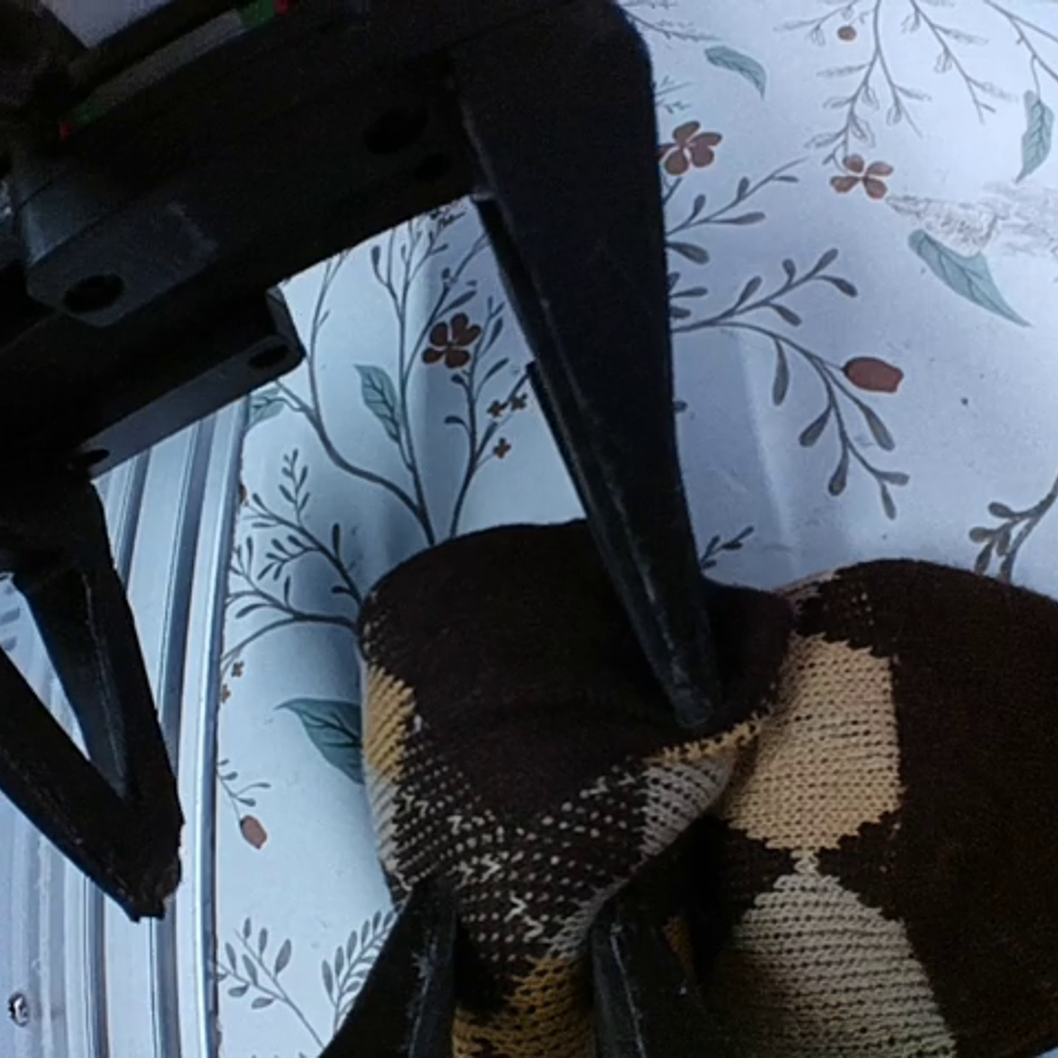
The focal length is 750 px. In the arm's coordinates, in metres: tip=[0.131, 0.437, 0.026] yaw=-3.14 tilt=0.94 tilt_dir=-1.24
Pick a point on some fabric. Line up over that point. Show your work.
Fabric: pixel (926, 799)
Spot straight below the gripper: (527, 907)
Error right in the image ~ 0.054 m
Error up in the image ~ 0.009 m
Image right, in the arm's axes = (cos(yaw), sin(yaw)) = (cos(-3.14), sin(-3.14)) = (-1.000, -0.002)
Image up, in the arm's axes = (-sin(yaw), cos(yaw)) = (0.002, -1.000)
Move = error right * image right + error up * image up = 0.054 * (-1.000, -0.002) + 0.009 * (0.002, -1.000) = (-0.054, -0.009) m
Target = tip + move = (0.131, 0.437) + (-0.054, -0.009) = (0.077, 0.428) m
Distance to move = sqrt((-0.054)**2 + (-0.009)**2) = 0.055 m
Lined up already (within 0.02 m)? 0.055 >= 0.02, so no
